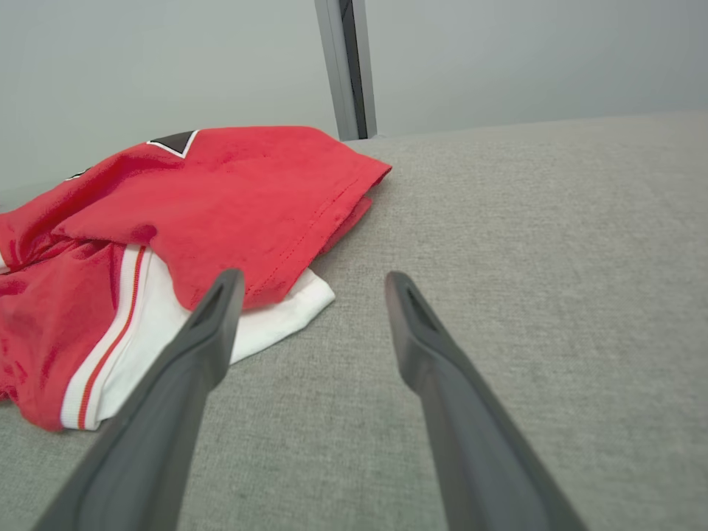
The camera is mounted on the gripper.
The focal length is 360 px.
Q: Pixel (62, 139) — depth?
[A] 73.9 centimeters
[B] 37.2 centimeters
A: [A]
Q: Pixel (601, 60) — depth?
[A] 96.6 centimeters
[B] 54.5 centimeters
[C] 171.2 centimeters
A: [B]
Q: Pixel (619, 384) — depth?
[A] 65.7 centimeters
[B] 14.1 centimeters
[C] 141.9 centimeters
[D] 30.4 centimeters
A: [B]
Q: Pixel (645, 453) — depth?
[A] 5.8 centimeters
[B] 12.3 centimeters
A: [B]
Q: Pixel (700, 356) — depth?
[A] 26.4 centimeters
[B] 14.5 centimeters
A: [B]
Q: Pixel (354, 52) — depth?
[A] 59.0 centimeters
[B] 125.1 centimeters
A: [A]
